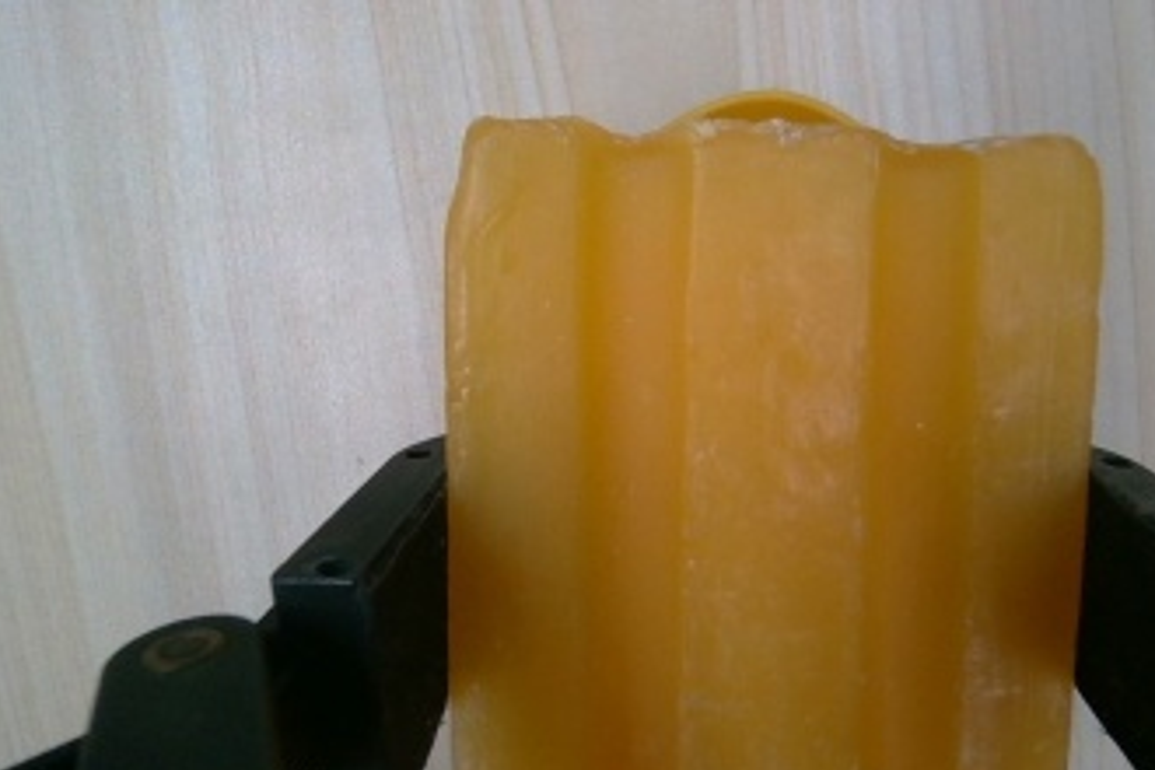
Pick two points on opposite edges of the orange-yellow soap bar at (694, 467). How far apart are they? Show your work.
Physical size ~ 6.3 cm
Opposite edges: (449, 467), (1086, 467)
Size in pixels = 1086 - 449 = 637 px
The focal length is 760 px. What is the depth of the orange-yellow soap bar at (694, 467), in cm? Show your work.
Distance from the camera = focal length * physical size / size in pixels = 760 * 6.3 / 637 = 7.5 cm
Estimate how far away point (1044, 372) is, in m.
0.074
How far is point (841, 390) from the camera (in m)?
0.072
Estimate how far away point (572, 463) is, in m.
0.073
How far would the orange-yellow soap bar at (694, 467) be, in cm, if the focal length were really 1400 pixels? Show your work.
Distance from the camera = focal length * physical size / size in pixels = 1400 * 6.3 / 637 = 13.8 cm
